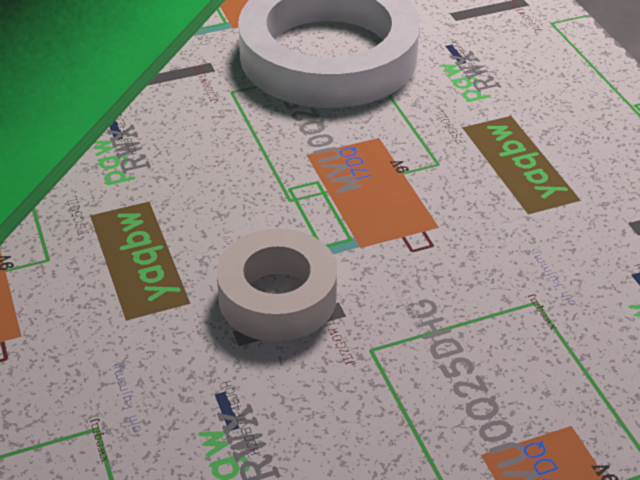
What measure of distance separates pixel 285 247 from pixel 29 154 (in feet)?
0.528

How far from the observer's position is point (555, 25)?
0.720 meters

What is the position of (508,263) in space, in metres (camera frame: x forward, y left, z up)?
(0.562, -0.094, -0.012)

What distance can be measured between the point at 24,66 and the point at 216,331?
0.236m

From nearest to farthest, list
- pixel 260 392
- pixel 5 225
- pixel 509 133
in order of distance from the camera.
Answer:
pixel 260 392
pixel 5 225
pixel 509 133

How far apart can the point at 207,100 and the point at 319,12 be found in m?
0.108

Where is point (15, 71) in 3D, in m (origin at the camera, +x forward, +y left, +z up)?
(0.661, 0.179, 0.099)

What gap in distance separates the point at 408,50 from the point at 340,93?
0.161ft

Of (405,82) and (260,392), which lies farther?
(405,82)

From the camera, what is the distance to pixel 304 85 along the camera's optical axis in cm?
64.6

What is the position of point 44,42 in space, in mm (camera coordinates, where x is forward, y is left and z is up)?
(683, 168, 120)

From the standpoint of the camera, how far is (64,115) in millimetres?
630

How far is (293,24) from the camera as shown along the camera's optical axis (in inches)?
28.17

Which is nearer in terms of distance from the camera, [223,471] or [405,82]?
[223,471]

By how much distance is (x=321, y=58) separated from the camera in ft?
2.132

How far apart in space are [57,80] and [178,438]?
0.865 feet

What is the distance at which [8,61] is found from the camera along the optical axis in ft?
2.192

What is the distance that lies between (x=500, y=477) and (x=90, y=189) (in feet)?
0.885

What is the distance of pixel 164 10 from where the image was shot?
710 mm

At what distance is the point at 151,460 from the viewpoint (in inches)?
18.70

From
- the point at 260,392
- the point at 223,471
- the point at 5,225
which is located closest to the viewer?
the point at 223,471

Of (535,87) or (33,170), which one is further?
(535,87)

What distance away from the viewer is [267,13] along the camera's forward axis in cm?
68.4
